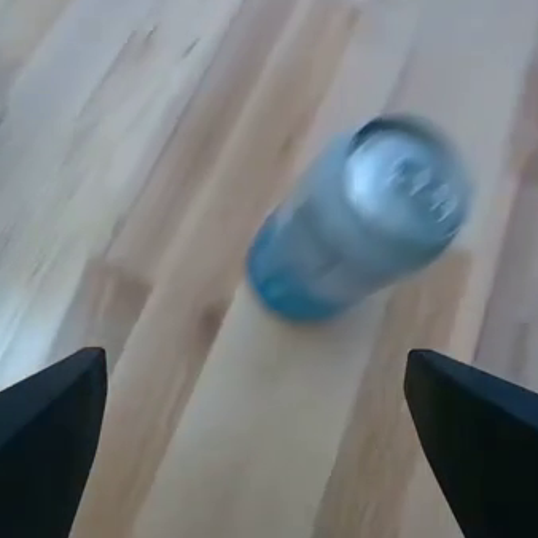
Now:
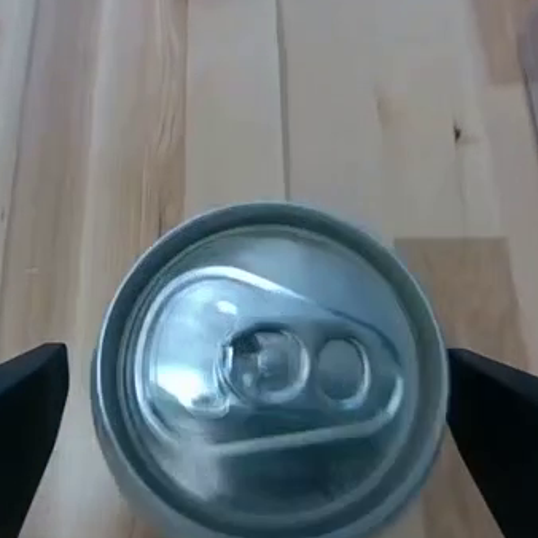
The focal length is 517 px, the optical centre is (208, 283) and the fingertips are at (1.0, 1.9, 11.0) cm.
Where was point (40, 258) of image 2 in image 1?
[203, 129]
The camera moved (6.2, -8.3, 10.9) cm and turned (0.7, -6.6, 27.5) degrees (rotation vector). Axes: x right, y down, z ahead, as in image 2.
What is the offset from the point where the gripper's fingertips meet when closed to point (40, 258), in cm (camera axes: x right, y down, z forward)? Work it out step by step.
In image 1: (203, 129)
Lens distortion: small
Without the rotation = (203, 129) rotated by (-0.7, 6.6, -27.5) degrees = (192, 142)
Shift in x = 192 - 40 = 152 px
Pixels from centre = 192 - 208 = -16 px
Depth = (focal length · move right - pixels from centre · move ahead) / shift = (517 · 6.2 - (-16) · 10.9) / 152 = (3205.4 - (-174.4)) / 152 = 3379.8 / 152 = 22.2 cm
Right of the camera = (x - centre x) · depth / focal length = (40 - 208) · 22.2 / 517 = -7.2 cm
Down from the camera = (y - centre y) · depth / focal length = (258 - 283) · 22.2 / 517 = -1.1 cm
Offset = (right, down, depth) - fingertips = (-7.2, -1.1, 22.2) - (1.0, 1.9, 11.0) = (-8.2, -3.0, 11.2) cm
Is that point where the fingertips would close? no
